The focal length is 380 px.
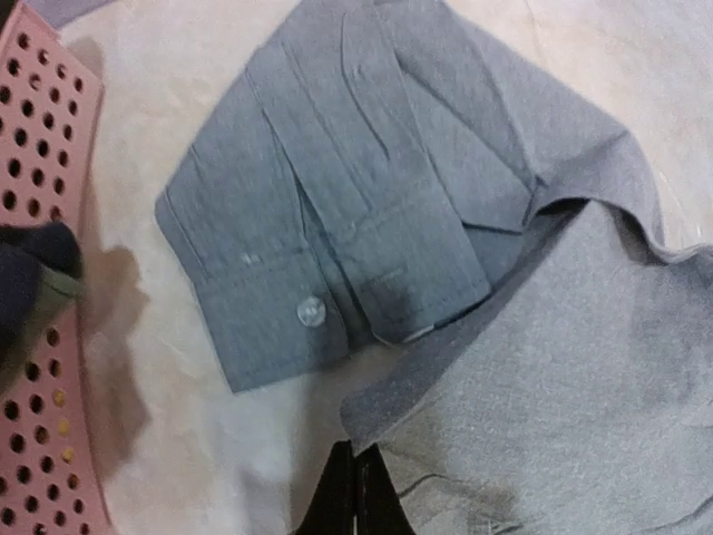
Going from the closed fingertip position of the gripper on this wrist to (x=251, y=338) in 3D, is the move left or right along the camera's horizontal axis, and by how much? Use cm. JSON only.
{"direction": "left", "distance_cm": 4.3}

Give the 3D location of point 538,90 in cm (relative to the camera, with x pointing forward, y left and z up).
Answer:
(15.3, -8.8, 8.1)

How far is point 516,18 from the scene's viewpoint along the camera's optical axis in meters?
0.160

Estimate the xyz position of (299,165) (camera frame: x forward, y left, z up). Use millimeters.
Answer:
(152, 23, 40)

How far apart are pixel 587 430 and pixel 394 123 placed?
15.8 cm

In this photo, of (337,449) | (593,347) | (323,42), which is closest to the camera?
(337,449)

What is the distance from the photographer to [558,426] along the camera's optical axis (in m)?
0.133

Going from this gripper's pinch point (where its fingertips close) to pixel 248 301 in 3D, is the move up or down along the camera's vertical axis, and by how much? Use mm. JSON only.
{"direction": "up", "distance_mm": 36}

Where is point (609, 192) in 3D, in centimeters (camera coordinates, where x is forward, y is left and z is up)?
(13.1, -10.6, 2.9)

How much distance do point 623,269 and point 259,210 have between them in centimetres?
16.0

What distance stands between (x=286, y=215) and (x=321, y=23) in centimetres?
10.0

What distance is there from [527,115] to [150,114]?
18.9 cm

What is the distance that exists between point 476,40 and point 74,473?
293 millimetres

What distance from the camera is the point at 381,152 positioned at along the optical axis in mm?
149

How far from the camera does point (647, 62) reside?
151 millimetres

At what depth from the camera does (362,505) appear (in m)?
0.064

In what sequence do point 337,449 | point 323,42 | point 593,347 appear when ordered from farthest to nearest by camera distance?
point 323,42
point 593,347
point 337,449

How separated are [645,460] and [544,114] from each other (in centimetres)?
17.3

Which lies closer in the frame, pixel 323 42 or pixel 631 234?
pixel 631 234

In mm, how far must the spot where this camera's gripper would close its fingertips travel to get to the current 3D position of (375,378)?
56

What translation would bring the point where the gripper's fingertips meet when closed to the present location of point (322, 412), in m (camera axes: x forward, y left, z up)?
(0.056, 0.013, -0.010)

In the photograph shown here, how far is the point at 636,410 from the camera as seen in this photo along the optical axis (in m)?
0.132

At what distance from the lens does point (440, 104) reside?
6.08 inches

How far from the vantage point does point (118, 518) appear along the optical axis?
0.493 ft

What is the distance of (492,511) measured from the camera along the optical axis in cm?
13.2

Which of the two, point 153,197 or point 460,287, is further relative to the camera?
point 153,197

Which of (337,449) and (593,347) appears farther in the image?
(593,347)
